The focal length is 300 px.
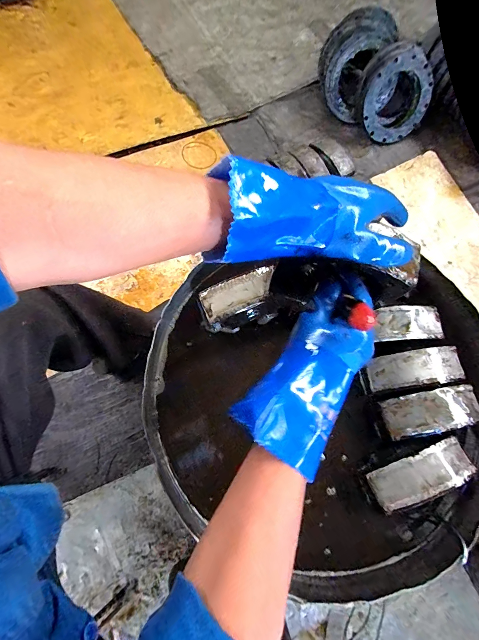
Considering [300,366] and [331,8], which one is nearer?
[300,366]

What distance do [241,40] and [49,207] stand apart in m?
1.582

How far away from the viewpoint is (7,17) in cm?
114.5

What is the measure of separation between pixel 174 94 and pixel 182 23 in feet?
1.276

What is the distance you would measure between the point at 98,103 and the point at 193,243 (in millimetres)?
1306

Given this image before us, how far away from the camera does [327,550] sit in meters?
0.461

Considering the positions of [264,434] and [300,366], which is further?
[300,366]

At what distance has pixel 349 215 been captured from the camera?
294mm

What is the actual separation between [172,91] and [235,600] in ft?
4.706

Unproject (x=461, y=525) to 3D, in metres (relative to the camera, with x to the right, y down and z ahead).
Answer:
(0.329, 0.305, 0.447)

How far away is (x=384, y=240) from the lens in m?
0.302

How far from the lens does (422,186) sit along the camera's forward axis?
1.050m

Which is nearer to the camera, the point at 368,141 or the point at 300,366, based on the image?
the point at 300,366

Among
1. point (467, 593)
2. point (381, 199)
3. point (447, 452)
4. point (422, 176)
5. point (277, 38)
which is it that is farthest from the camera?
point (277, 38)

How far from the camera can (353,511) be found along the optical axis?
474 mm

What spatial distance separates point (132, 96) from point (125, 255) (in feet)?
4.139

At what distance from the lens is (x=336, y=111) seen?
43.66 inches

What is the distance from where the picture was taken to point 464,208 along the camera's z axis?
105.2cm

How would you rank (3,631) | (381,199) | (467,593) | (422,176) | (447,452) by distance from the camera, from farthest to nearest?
(422,176), (467,593), (447,452), (381,199), (3,631)

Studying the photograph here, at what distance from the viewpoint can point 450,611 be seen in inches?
28.63

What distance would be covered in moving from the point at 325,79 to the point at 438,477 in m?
1.261

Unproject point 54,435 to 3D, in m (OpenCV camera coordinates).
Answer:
(-0.489, 0.305, 0.796)

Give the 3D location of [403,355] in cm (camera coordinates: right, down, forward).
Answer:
(27.0, 5.8, 49.5)
